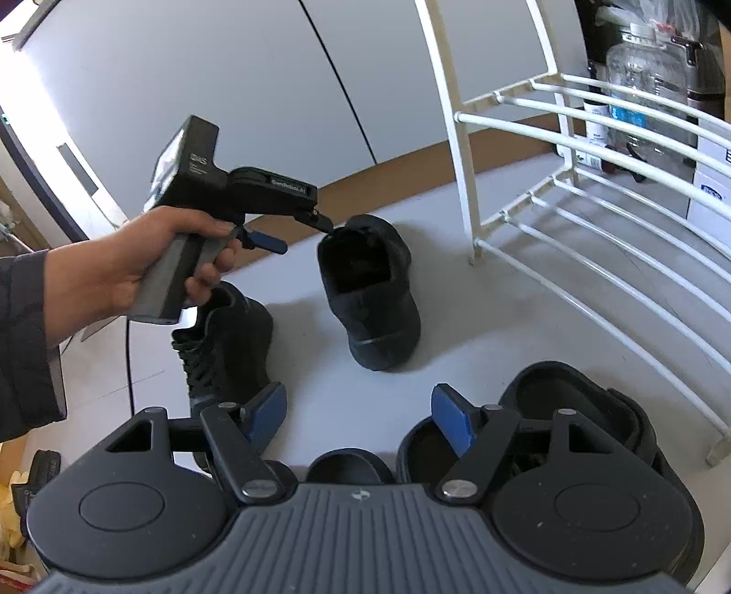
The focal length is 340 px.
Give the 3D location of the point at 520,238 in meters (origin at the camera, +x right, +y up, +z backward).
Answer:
(0.227, 0.105, -0.448)

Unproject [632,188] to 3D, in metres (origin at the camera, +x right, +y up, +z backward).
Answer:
(0.462, 0.210, -0.420)

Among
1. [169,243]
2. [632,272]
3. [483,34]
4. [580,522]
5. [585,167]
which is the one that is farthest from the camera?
[585,167]

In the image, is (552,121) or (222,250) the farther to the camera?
(552,121)

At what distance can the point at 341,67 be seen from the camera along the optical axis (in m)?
0.432

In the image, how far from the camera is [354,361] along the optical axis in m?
0.423

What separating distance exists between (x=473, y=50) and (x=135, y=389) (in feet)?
2.942

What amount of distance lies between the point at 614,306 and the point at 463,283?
0.670 ft

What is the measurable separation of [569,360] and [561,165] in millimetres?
435

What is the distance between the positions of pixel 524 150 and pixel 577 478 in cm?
67.7

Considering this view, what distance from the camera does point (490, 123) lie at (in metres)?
0.280

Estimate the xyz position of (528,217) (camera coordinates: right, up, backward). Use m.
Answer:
(0.251, 0.143, -0.463)

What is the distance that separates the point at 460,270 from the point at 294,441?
312 millimetres

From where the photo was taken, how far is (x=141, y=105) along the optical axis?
15.92 inches

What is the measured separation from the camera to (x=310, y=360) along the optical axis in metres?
0.451

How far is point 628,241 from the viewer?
358 mm

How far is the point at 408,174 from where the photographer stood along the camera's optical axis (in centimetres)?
58.8

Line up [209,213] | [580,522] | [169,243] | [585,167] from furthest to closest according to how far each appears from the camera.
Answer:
[585,167]
[209,213]
[169,243]
[580,522]

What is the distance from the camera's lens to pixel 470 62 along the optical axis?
434 millimetres

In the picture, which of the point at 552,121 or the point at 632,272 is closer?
the point at 632,272

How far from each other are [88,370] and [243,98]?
854 millimetres

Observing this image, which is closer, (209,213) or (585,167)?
(209,213)

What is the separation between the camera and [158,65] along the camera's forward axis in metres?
0.364
